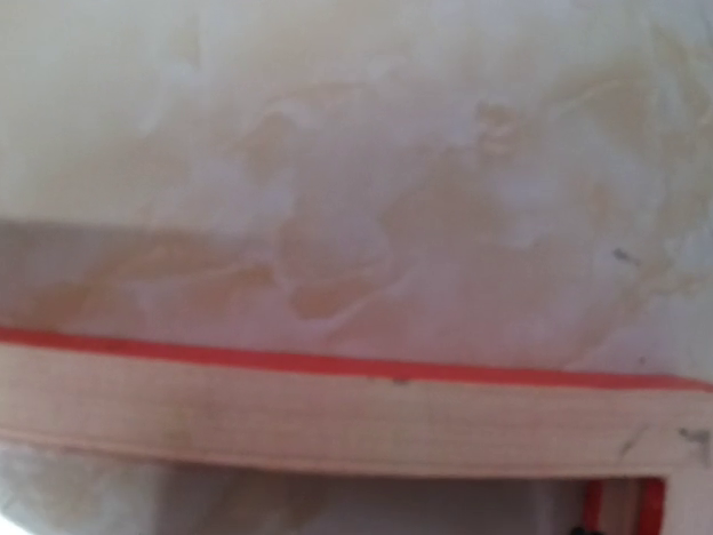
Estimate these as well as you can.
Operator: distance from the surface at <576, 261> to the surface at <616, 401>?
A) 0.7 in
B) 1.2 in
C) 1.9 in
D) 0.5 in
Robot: B) 1.2 in
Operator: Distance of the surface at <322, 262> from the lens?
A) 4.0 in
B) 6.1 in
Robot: A) 4.0 in
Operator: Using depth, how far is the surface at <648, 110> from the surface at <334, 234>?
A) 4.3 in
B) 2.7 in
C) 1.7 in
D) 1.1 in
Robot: B) 2.7 in
